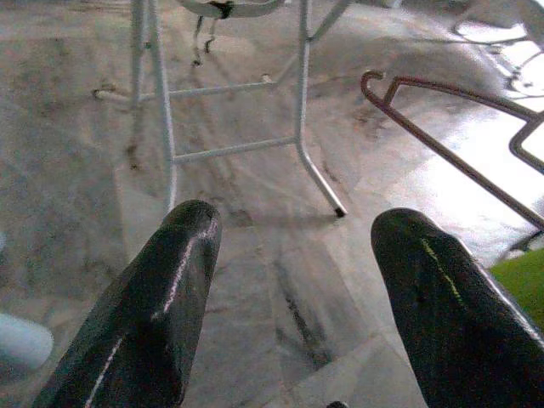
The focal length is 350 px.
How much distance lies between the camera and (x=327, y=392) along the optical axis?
698 millimetres

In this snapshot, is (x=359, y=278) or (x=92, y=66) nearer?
(x=359, y=278)

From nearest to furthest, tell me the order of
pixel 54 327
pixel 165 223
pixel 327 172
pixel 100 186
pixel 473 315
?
pixel 473 315, pixel 165 223, pixel 54 327, pixel 100 186, pixel 327 172

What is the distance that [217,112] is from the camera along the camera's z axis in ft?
3.48

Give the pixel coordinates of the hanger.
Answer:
[448,153]

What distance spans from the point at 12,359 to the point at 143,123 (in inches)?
25.30

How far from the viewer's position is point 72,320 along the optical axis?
2.190 feet

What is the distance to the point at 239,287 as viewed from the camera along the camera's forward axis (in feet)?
2.55

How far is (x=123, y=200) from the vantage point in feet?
2.75

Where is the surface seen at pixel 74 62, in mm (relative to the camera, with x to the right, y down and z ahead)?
(-618, -433, 1048)

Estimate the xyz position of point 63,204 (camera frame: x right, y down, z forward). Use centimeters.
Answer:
(-50.4, 0.2, 81.1)

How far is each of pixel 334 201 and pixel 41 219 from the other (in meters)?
0.71

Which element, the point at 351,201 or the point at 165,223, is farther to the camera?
the point at 351,201

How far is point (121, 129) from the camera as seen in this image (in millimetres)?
944

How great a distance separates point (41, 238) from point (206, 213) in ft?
2.77

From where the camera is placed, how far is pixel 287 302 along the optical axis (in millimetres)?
785

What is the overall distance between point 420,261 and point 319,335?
743 millimetres

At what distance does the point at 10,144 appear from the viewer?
0.86 m
